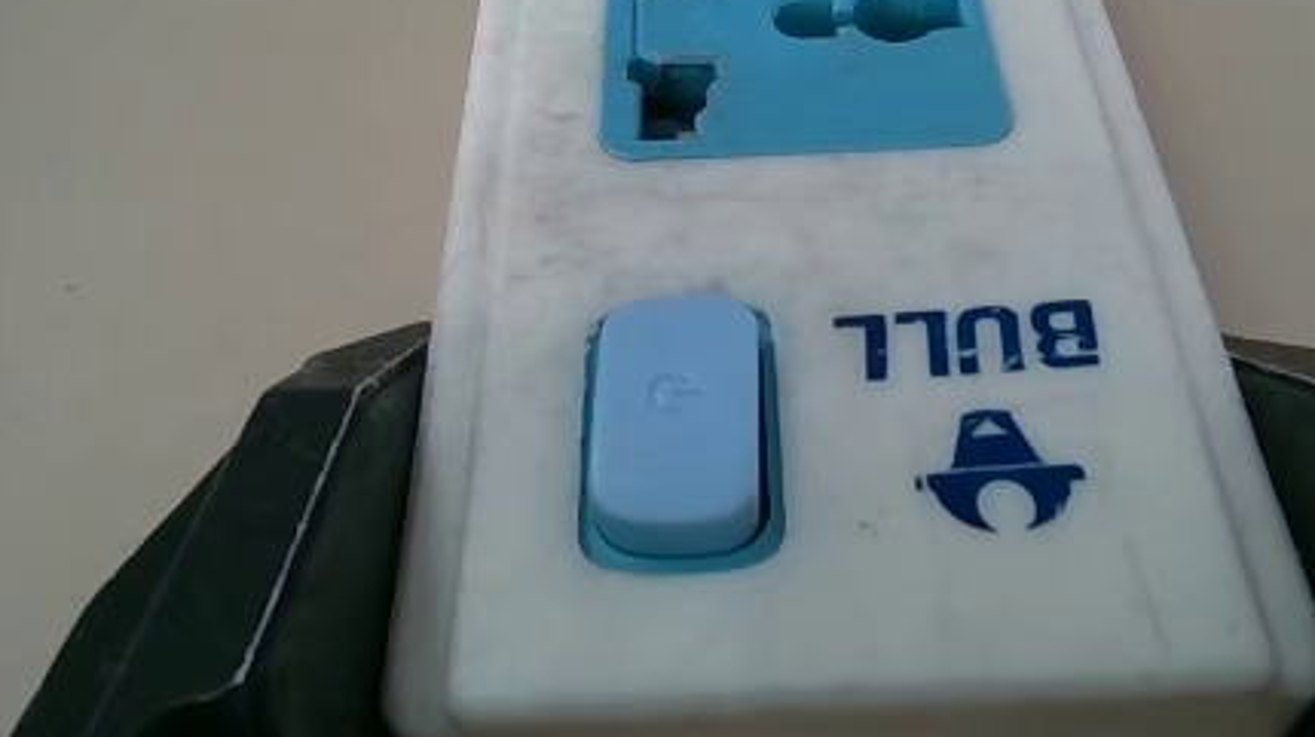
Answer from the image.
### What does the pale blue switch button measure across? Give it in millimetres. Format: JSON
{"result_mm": 11}

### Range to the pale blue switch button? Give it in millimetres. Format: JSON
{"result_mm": 73}

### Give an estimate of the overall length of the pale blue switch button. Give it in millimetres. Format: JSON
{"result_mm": 17}

